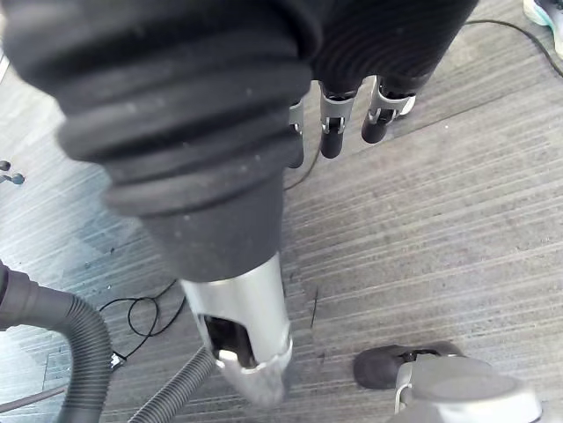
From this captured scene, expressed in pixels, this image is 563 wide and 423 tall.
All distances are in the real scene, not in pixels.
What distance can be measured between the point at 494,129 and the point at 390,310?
443 mm

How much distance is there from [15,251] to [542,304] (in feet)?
5.883

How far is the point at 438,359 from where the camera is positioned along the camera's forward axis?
310 mm

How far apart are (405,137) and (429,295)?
36.5 cm

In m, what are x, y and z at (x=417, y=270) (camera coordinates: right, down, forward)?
(0.286, 0.098, 0.534)

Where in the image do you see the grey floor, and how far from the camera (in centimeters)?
(458, 229), 52.8 centimeters

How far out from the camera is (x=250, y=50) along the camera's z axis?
47 mm

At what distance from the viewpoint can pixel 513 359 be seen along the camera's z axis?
432 mm

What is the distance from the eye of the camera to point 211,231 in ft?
0.185

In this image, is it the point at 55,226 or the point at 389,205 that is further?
the point at 55,226

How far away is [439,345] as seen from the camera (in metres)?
0.480

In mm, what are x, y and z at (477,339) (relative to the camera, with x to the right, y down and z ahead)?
(352, 204, 460)

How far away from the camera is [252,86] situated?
0.049 m

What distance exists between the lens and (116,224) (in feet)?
3.153

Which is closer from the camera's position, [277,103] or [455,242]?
[277,103]

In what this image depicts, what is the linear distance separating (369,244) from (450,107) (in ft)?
1.234

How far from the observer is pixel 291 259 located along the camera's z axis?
0.653m

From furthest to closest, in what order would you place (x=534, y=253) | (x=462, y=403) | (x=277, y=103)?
(x=534, y=253) > (x=462, y=403) > (x=277, y=103)
